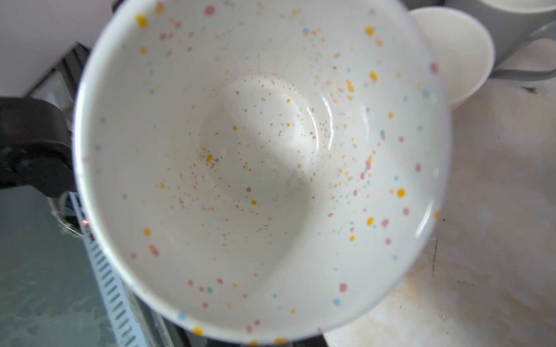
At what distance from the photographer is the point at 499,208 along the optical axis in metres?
0.23

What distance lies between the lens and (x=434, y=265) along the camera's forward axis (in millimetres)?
230

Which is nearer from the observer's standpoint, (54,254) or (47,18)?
(54,254)

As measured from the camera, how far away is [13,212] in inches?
14.29

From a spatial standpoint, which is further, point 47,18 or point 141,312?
point 47,18

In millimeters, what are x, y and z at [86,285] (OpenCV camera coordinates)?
(-271, 149, 303)

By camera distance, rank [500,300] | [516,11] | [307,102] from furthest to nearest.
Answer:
[500,300], [516,11], [307,102]

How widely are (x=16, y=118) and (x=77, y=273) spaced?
0.713 feet

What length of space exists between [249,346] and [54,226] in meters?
0.45

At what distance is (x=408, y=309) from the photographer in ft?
0.74

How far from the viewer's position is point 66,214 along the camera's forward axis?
0.33 metres

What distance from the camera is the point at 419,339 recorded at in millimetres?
220

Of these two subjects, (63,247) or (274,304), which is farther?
(63,247)

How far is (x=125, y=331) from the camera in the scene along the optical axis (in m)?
0.28

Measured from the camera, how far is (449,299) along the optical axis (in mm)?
222

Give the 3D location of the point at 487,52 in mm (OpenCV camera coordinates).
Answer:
(147, -80, 163)

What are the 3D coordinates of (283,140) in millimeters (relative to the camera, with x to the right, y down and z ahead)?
(2, -17, 121)

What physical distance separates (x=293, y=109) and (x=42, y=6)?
561 millimetres

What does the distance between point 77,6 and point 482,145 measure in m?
0.68

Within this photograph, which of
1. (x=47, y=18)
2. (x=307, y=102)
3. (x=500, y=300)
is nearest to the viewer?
(x=307, y=102)

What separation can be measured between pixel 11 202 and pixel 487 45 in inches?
26.42

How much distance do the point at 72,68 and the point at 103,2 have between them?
13.9 cm

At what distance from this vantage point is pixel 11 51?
0.38m
